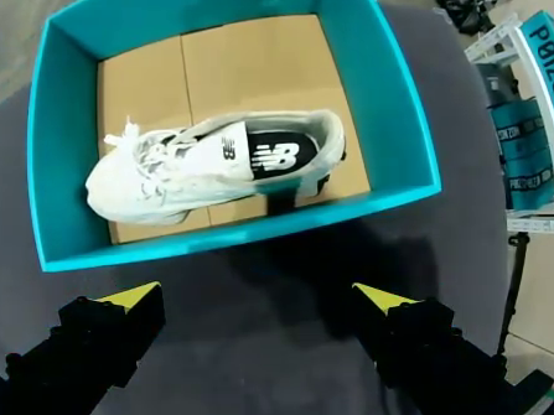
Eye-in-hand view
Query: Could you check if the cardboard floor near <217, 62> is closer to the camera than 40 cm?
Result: Yes
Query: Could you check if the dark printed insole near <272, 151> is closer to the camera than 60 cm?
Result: Yes
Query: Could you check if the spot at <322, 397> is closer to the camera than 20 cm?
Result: No
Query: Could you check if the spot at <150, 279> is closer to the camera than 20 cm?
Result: No
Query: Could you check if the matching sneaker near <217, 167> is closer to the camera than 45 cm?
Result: Yes
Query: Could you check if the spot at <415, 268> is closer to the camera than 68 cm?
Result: Yes
